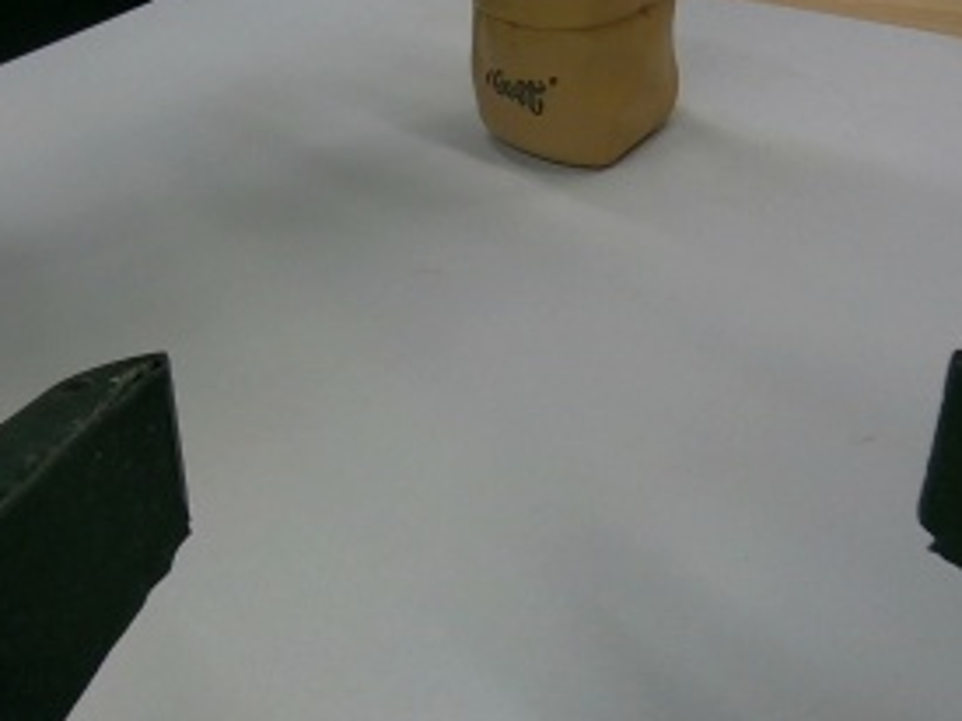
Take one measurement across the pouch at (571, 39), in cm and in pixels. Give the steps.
True size ~ 7.5 cm
Endpoints: (475, 45), (674, 34)
Size in pixels = sqrt((674 - 475)**2 + (45 - 34)**2) = 199 px
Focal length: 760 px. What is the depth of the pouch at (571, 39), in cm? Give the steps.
Depth = focal length * true size / size in pixels = 760 * 7.5 / 199 = 28.6 cm
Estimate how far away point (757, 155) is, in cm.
29.0
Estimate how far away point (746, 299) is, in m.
0.234
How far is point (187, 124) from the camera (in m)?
0.405
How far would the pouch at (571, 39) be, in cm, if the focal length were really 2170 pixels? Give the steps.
Depth = focal length * true size / size in pixels = 2170 * 7.5 / 199 = 81.8 cm
